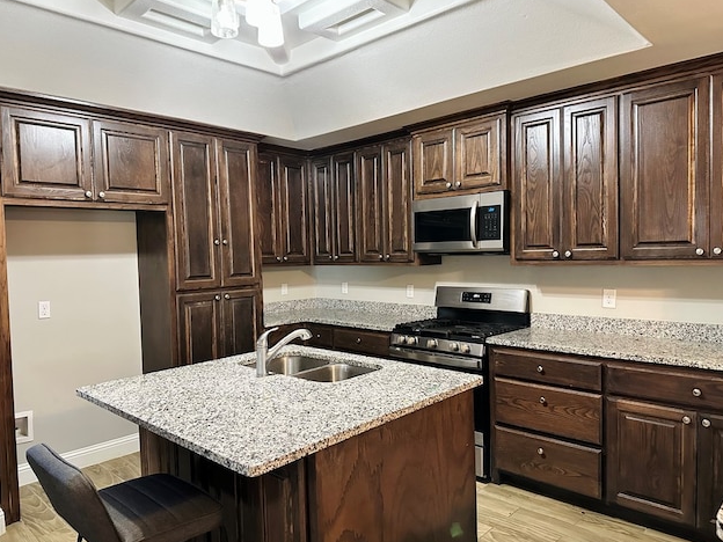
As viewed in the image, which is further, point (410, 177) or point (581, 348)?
point (410, 177)

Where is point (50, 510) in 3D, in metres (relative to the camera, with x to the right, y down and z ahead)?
(-1.85, 1.42, 3.09)

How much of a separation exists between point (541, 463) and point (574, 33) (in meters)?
2.32

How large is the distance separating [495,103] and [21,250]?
125 inches

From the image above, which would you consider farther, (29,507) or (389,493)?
(29,507)

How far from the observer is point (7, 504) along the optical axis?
2904 mm

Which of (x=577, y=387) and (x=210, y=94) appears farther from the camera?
(x=210, y=94)

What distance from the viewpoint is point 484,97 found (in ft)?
10.5

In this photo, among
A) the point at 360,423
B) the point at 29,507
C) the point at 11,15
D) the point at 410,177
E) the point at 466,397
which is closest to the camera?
the point at 360,423

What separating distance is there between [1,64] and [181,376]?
1.94m

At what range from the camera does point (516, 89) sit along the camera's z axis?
3.04 meters

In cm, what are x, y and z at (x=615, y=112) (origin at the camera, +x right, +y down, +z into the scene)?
(141, -88, 290)

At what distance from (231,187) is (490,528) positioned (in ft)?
9.32

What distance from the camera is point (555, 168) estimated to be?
3141mm

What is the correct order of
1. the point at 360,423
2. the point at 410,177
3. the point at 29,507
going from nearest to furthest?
the point at 360,423 → the point at 29,507 → the point at 410,177

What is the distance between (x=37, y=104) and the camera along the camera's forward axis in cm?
296

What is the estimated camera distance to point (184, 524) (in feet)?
5.45

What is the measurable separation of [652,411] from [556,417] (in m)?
0.50

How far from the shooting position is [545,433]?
2.99 meters

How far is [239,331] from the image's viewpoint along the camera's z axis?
3.96 m

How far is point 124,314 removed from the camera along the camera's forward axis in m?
3.84

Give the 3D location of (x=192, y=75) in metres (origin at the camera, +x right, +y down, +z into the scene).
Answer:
(-1.11, -1.29, 3.43)

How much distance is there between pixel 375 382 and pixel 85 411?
257 cm
